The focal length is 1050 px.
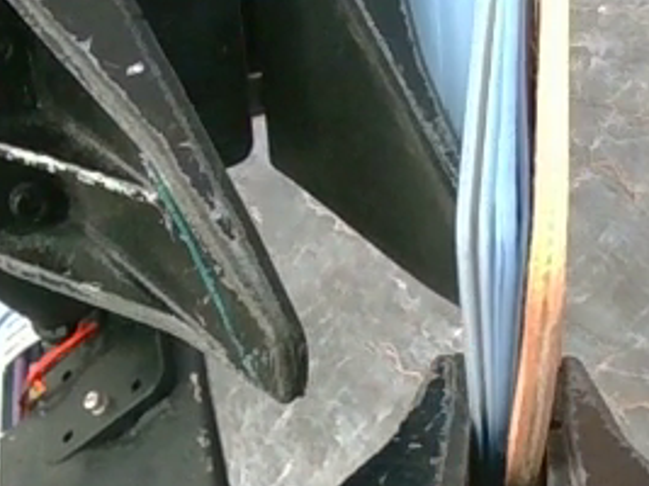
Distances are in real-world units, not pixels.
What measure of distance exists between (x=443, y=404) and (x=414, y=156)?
0.069 metres

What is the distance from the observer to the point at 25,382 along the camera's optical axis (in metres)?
0.551

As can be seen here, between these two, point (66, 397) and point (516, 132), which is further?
point (66, 397)

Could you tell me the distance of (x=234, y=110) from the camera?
0.223 m

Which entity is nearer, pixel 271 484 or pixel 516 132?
pixel 516 132

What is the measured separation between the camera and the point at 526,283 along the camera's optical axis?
0.107 m

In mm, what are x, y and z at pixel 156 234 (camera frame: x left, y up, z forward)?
(26, 1, 178)

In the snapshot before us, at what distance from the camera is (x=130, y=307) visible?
7.35 inches

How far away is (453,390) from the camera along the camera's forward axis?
12.4 cm

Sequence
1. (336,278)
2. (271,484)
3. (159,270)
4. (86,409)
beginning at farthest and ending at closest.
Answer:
(86,409) → (336,278) → (271,484) → (159,270)

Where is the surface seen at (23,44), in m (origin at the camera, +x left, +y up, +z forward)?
(0.050, 0.034, 0.193)

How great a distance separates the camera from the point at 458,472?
0.325ft

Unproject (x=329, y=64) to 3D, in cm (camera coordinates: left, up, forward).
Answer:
(-0.2, 3.2, 19.4)

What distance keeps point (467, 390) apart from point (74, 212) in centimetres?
10.4

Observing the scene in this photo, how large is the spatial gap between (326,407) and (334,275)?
0.067m

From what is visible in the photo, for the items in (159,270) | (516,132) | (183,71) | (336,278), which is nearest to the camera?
(516,132)

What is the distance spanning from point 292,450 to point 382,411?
1.65 inches

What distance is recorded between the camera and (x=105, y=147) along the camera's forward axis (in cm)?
18.3

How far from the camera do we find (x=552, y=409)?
0.377 ft

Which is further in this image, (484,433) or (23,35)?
(23,35)

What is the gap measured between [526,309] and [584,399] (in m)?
0.019

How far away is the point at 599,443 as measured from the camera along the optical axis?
4.10 inches
